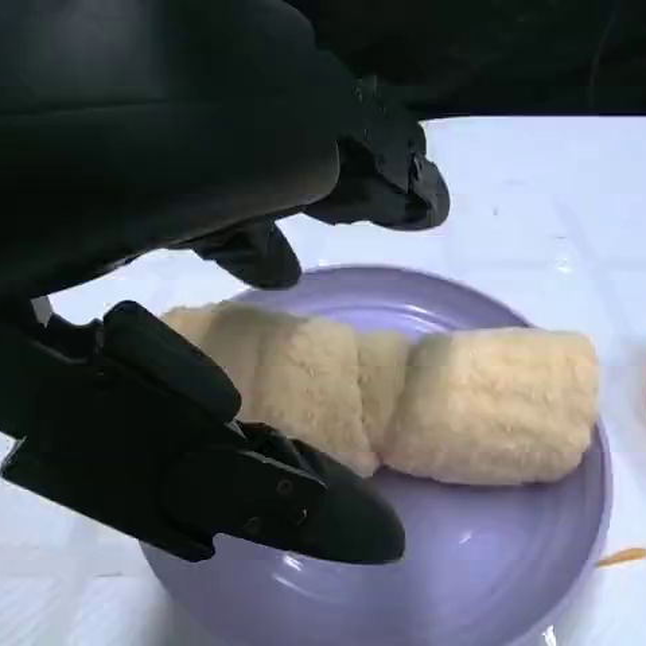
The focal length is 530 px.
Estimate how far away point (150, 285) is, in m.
0.32
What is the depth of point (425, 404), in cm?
19.1
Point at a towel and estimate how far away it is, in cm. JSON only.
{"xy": [448, 397], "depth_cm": 18.9}
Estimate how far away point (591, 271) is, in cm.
31.9
